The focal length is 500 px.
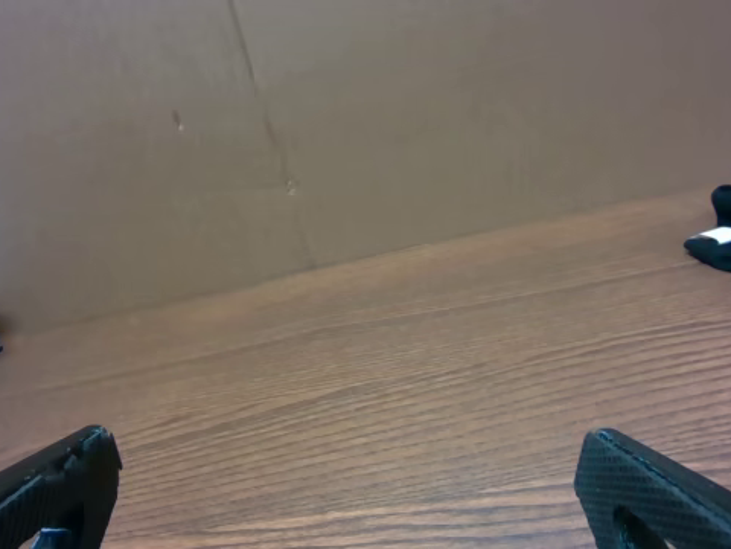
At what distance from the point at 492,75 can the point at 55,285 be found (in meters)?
0.624

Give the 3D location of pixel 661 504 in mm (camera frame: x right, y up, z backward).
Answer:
(43, -33, -73)

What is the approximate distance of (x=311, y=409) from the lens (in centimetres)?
40.0

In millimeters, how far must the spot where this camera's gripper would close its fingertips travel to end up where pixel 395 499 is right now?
236

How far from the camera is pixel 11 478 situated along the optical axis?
0.222 ft

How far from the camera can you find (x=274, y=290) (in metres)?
0.621

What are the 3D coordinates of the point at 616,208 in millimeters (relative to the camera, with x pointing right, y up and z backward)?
(296, 78, -592)

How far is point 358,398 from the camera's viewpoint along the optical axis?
1.305 feet

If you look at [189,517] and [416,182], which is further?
[416,182]

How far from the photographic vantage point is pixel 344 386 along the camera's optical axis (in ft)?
1.365

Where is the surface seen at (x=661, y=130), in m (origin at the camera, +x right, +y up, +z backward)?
(0.335, 0.163, -0.567)

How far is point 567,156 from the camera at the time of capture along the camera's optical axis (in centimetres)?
58.1

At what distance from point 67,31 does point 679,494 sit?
64.8 cm

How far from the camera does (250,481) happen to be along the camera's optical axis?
346 millimetres

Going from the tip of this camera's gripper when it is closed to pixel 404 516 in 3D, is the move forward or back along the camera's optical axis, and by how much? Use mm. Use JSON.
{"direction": "forward", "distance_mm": 198}

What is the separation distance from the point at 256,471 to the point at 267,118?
38.4cm

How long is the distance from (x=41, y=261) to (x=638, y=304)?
27.64 inches

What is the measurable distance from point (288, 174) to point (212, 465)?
0.346 metres

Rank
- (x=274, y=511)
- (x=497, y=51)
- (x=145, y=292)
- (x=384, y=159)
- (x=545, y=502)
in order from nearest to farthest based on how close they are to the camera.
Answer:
(x=545, y=502), (x=274, y=511), (x=497, y=51), (x=384, y=159), (x=145, y=292)

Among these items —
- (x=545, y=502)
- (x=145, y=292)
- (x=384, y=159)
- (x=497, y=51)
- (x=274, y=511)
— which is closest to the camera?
(x=545, y=502)

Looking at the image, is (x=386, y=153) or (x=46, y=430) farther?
(x=386, y=153)

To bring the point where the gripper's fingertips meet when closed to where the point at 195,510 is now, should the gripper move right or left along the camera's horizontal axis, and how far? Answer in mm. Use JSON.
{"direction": "left", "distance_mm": 113}

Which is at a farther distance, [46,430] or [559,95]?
[559,95]

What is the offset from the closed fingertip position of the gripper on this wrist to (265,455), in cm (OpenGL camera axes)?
(-7.1, -10.0, -27.1)

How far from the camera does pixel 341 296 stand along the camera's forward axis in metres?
0.564

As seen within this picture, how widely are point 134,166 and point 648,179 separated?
61.2 cm

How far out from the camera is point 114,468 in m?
0.094
